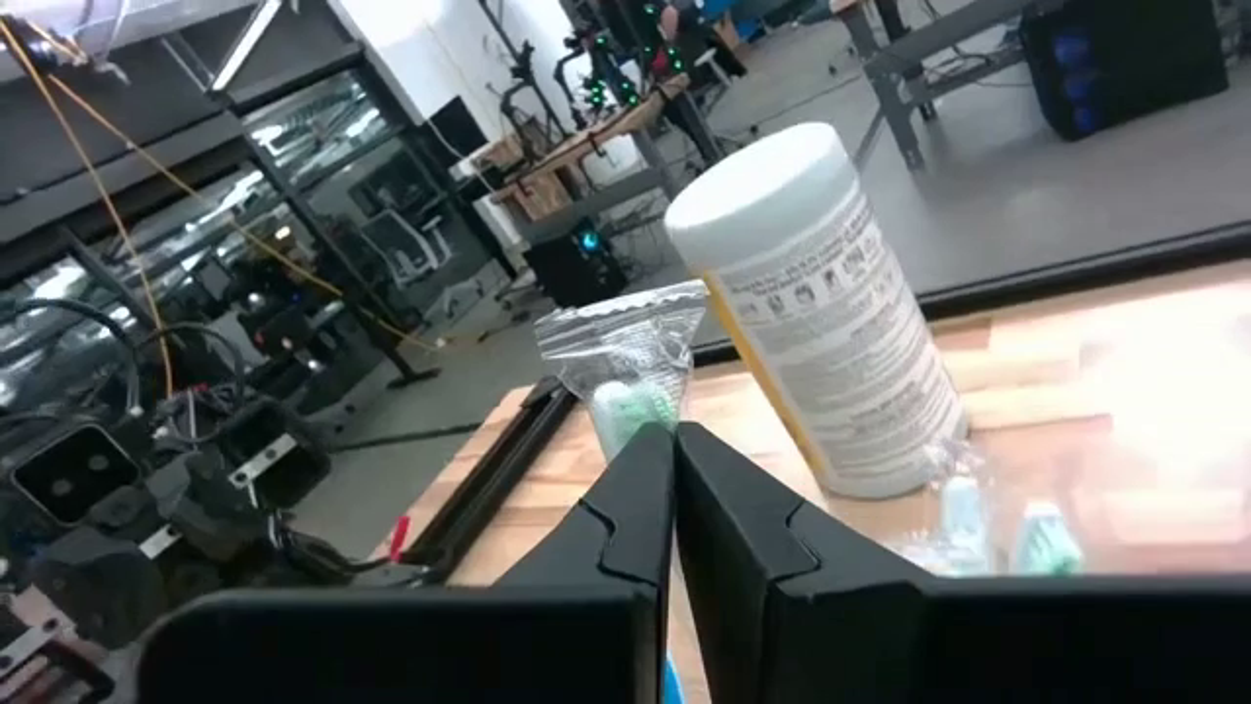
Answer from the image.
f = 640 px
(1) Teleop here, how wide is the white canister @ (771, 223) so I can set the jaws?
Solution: 0.099 meters, roughly.
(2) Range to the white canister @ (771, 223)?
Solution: Close to 0.320 meters.
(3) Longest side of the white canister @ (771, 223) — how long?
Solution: Roughly 0.227 meters at its longest.
